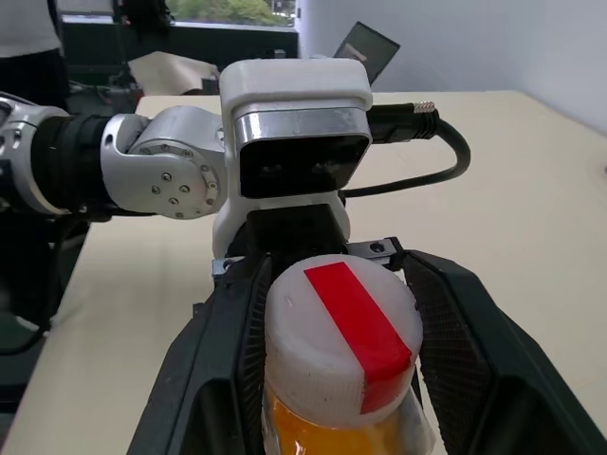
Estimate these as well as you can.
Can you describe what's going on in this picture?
A robot arm with a black gripper holds a white-capped container with orange contents above or near a pale tabletop.

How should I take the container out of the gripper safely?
Support the container with a steady hand and keep it upright while the gripper opens slowly.

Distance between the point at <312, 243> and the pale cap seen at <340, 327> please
~6.7 cm

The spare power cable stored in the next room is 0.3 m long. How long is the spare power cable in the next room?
0.3 m

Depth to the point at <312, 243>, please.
~14.7 cm

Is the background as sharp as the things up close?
No, it's a bit blurry.

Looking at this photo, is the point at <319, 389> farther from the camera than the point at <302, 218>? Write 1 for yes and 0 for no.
0

